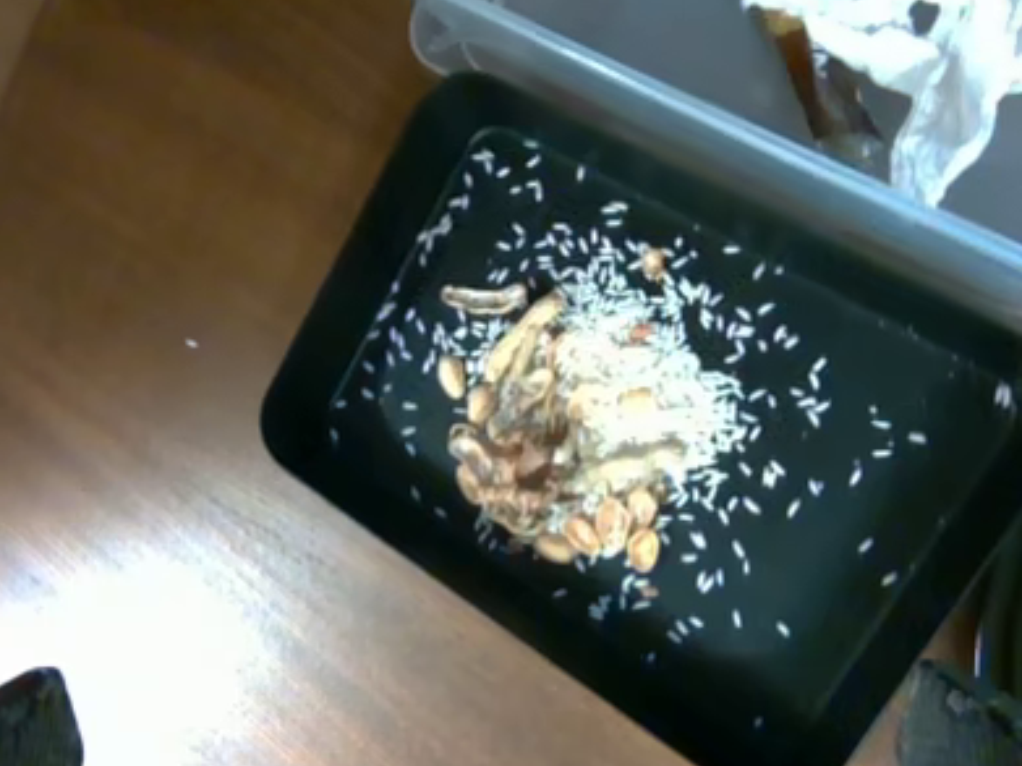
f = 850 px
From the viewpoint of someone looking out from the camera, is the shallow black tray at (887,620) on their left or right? right
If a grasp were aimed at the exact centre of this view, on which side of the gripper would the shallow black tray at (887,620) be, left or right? right
